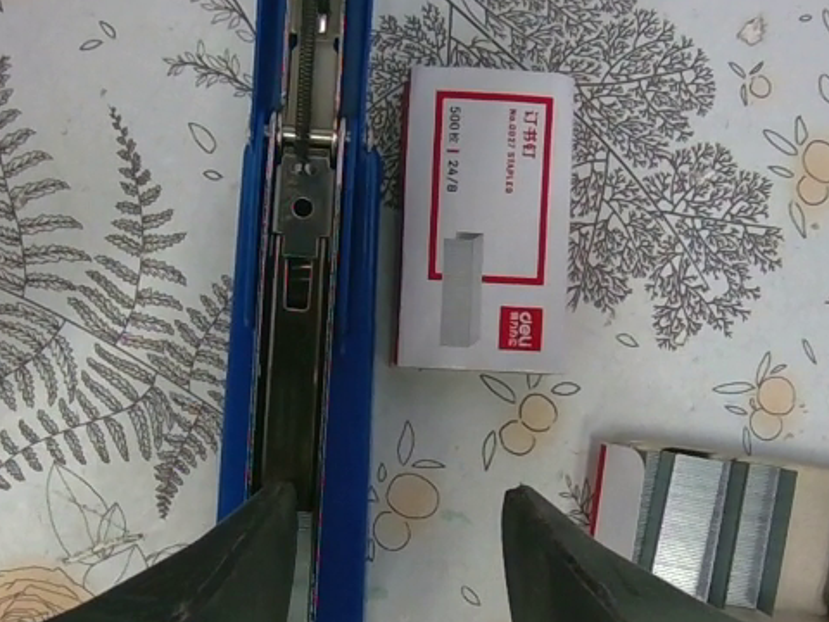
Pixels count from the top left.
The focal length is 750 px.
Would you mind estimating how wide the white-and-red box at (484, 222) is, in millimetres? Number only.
38
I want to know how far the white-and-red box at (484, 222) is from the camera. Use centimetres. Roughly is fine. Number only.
17
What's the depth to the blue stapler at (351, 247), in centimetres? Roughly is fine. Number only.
15
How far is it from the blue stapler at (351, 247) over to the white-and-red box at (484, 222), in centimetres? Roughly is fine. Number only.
3
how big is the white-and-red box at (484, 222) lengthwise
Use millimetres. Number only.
68
